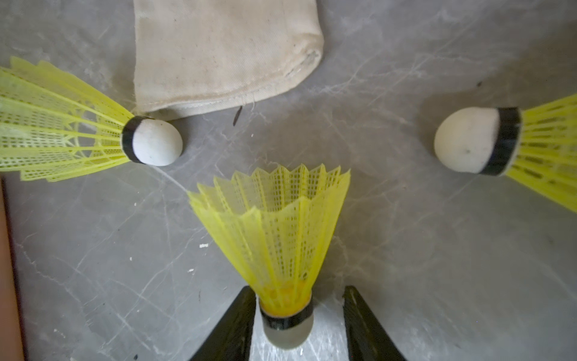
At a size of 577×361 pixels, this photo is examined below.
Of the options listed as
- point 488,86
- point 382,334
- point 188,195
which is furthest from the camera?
point 188,195

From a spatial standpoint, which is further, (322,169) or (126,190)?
(126,190)

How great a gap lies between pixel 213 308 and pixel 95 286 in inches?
3.76

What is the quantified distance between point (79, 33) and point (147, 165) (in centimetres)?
12.4

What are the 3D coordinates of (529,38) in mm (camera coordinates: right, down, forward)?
(111, -63, 96)

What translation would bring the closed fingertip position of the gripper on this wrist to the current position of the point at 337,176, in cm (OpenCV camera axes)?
(2.2, -5.4, 1.3)

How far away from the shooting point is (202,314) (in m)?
0.126

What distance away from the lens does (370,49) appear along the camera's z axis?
110mm

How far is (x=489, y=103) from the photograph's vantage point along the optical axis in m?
0.098

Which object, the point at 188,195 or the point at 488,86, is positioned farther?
the point at 188,195

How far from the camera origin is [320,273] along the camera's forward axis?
0.364 ft

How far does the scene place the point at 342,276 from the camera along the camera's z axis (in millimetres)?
109

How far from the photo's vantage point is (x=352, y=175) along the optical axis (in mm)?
110

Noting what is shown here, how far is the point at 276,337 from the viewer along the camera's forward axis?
0.087 metres

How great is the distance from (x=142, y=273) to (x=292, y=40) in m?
0.168

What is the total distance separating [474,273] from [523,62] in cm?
9.6

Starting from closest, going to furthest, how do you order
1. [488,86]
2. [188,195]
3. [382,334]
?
[382,334], [488,86], [188,195]

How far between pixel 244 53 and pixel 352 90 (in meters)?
0.066

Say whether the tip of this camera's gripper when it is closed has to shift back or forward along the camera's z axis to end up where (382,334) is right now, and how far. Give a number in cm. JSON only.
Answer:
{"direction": "back", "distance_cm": 2.8}

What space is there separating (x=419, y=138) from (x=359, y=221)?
5.0 cm

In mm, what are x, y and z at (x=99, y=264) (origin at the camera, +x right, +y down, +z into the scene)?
(-141, 55, 145)

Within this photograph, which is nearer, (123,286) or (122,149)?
(122,149)

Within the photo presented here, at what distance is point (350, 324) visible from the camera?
81 mm

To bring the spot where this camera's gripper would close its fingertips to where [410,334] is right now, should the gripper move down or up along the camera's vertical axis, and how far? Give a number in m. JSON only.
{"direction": "down", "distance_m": 0.020}

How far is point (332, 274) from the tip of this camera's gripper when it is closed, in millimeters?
25

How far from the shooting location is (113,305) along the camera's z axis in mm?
141

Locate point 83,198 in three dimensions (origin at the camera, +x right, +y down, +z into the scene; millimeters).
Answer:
(-159, 11, 152)
